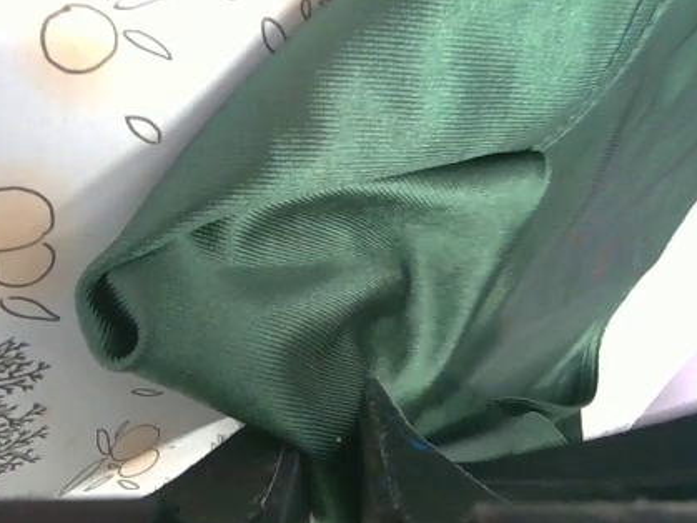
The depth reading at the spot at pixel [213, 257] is 103 millimetres.
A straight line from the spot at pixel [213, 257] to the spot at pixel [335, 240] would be 23 millimetres long.
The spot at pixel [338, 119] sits 95 millimetres from the camera.
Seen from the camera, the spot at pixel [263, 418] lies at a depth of 110 millimetres.
